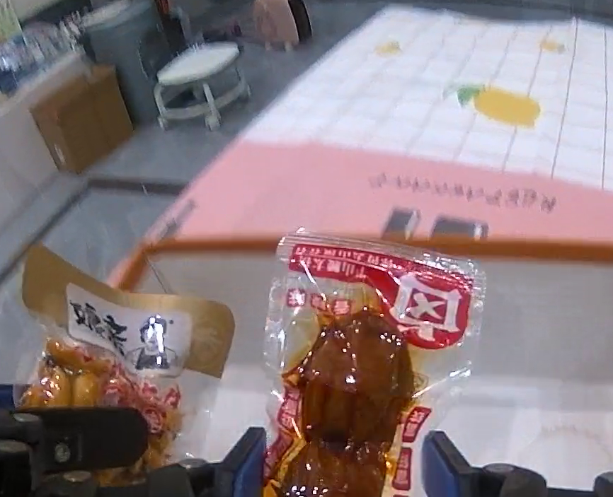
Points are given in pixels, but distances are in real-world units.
[INFO] direct distance pixel (x=70, y=86)–pixel (x=188, y=219): 131.0 centimeters.
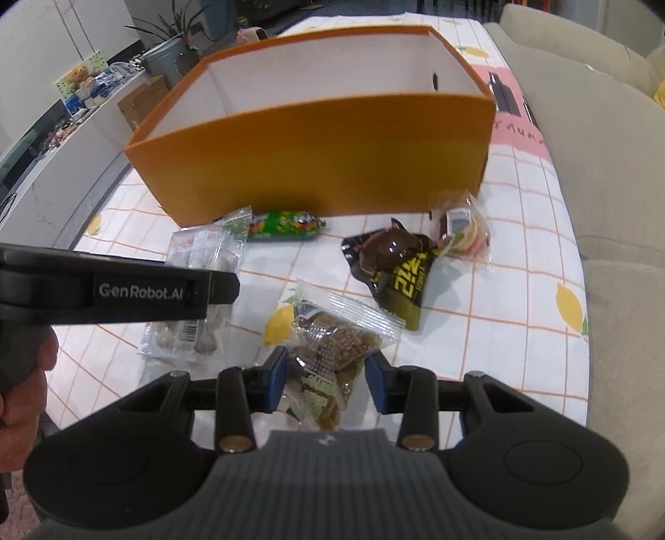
[INFO] direct distance pixel (x=506, y=295)–pixel (x=94, y=286): 24.6 centimeters.
